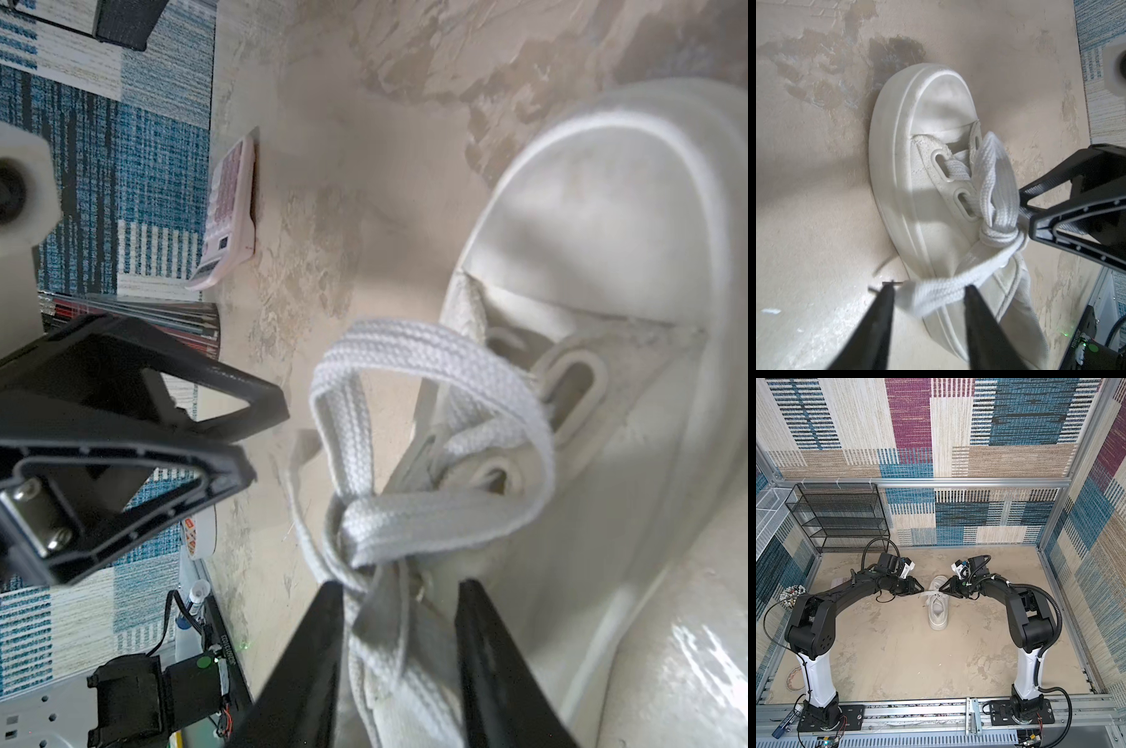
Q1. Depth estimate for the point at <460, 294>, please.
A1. 5.0 in

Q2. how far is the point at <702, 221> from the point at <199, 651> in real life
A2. 26.2 in

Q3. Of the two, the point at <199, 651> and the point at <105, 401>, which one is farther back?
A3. The point at <199, 651>

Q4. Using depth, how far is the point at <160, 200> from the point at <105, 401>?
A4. 21.5 in

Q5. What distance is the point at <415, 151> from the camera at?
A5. 8.6 in

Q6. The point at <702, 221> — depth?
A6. 3.0 in

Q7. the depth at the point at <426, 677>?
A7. 3.4 in

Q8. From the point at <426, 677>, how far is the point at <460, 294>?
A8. 3.6 in

